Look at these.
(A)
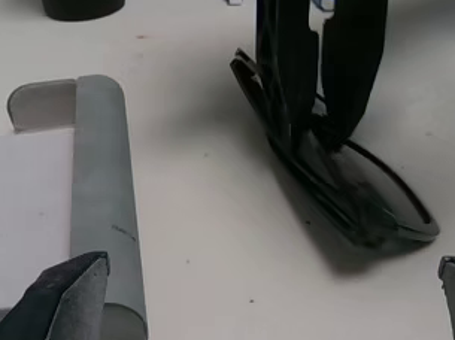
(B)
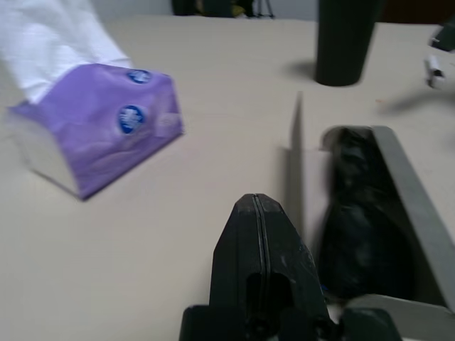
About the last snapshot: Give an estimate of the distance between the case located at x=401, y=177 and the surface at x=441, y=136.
12.1 cm
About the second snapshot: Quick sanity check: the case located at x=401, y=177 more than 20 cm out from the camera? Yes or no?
no
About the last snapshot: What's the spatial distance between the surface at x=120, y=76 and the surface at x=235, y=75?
It comes to 22.4 cm.
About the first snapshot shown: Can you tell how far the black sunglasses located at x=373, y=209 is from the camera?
It's 20.3 cm away.
